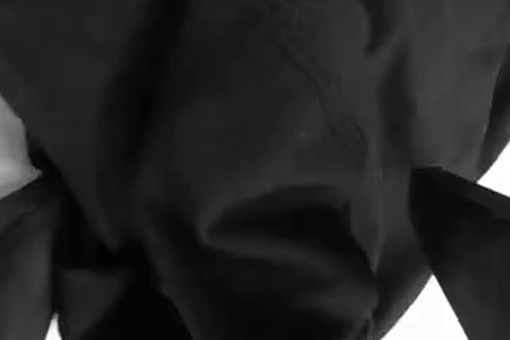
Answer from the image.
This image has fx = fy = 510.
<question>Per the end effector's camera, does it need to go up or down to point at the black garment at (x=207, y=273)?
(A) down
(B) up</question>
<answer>(A) down</answer>
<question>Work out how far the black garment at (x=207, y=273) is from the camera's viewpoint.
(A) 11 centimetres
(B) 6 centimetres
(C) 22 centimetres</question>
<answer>(A) 11 centimetres</answer>
